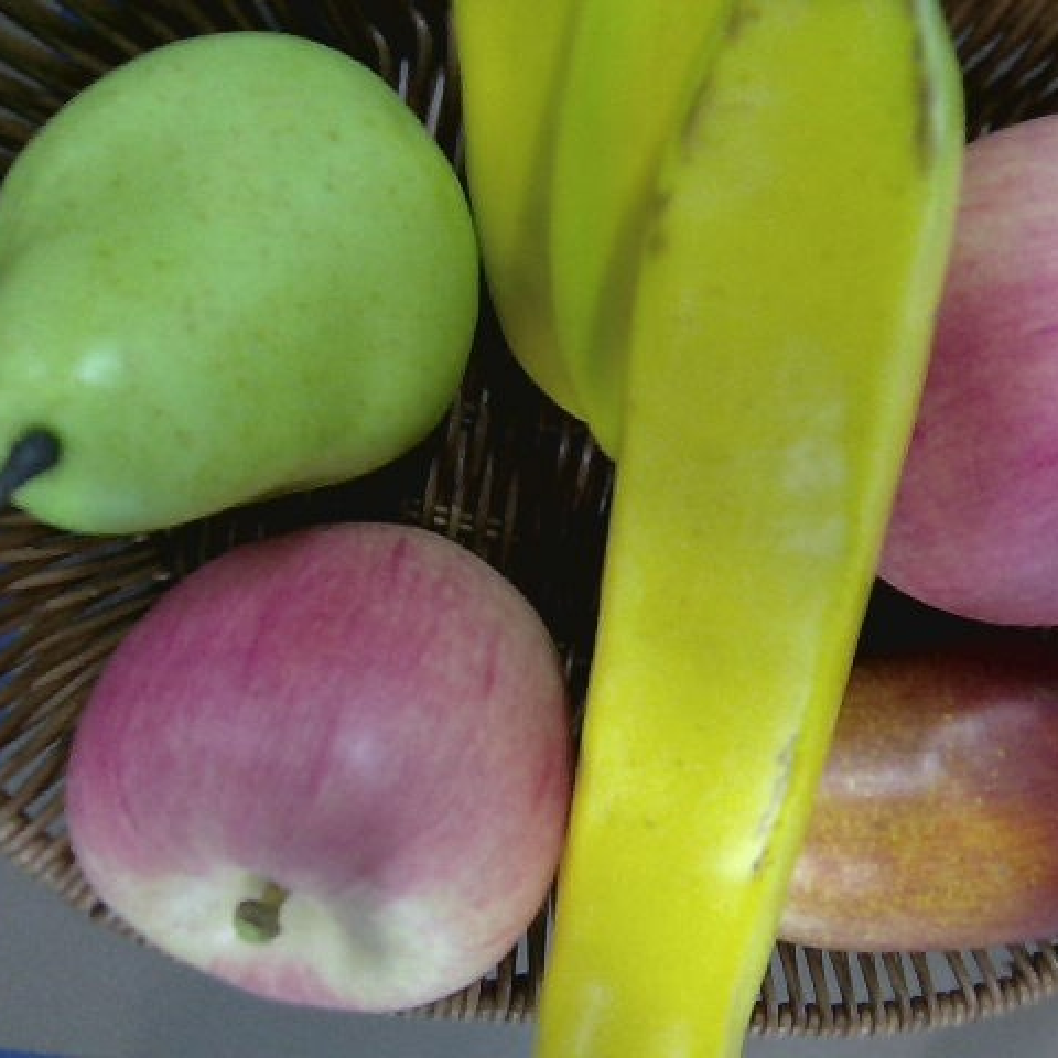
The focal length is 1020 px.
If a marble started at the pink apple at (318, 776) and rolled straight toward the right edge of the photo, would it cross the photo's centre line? yes
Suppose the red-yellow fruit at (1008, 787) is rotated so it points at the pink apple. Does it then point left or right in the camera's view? left
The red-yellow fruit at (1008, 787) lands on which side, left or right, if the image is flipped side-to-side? left
